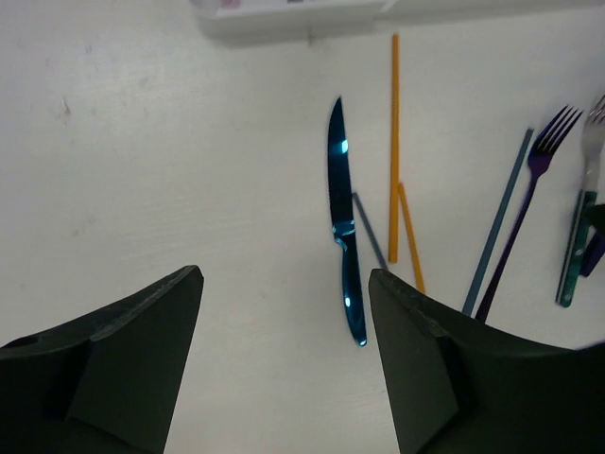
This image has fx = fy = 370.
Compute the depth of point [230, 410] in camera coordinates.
0.333 m
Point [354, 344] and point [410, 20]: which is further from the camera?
point [354, 344]
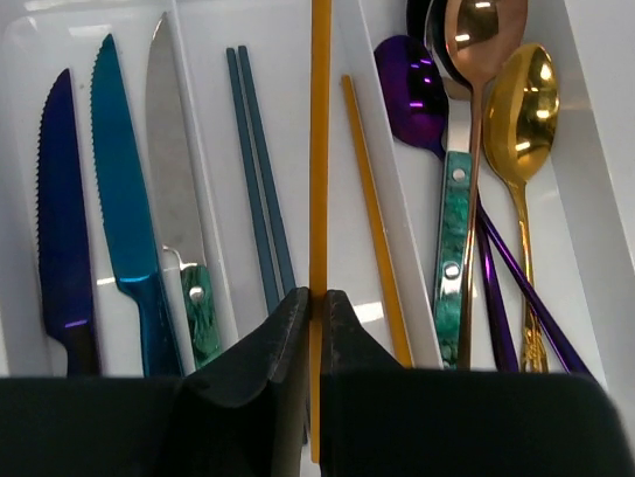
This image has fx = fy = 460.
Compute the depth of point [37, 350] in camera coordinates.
0.188 m
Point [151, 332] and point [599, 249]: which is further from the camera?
point [599, 249]
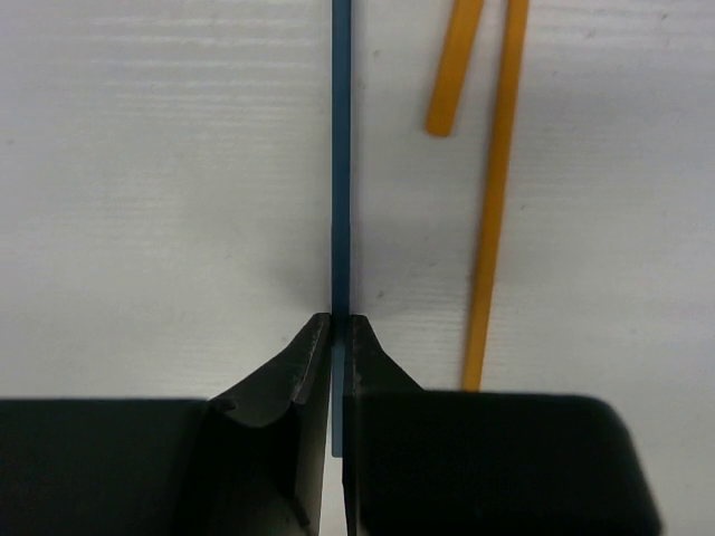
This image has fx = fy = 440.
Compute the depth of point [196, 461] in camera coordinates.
0.044 m
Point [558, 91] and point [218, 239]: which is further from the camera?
point [218, 239]
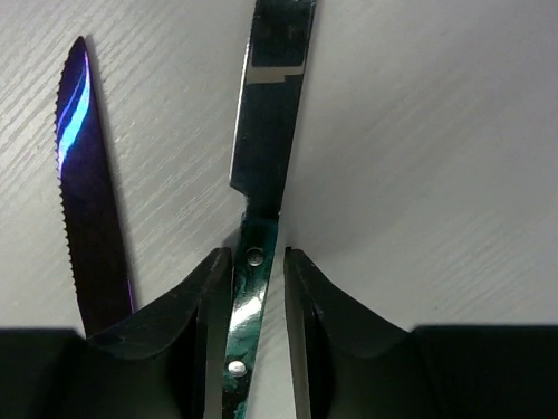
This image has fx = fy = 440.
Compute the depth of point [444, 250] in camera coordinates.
0.150 m
